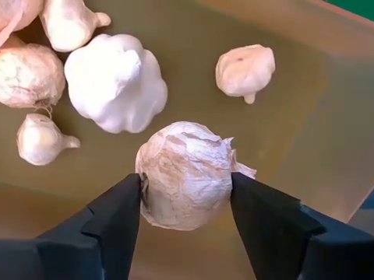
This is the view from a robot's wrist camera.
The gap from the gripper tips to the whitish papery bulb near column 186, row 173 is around 0.6 in.
